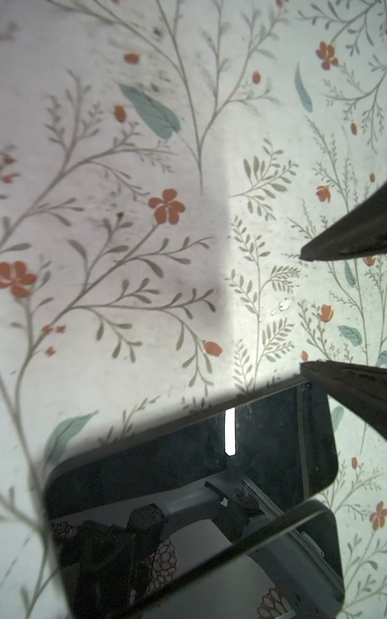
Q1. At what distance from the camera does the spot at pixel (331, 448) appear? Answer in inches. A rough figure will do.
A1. About 6 inches.

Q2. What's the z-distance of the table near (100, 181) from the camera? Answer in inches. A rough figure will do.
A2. I'd say 4 inches.

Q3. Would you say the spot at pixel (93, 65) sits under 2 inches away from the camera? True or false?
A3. False.

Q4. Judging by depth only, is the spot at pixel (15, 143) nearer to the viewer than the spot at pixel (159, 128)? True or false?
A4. True.

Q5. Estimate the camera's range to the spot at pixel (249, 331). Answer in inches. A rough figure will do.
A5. Estimated at 5 inches.

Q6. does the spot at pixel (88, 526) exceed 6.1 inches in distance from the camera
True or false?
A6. False.

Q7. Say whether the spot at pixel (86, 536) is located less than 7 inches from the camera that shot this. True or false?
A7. True.

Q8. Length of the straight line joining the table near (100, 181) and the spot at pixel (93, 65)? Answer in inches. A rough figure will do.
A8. The distance is about 2 inches.

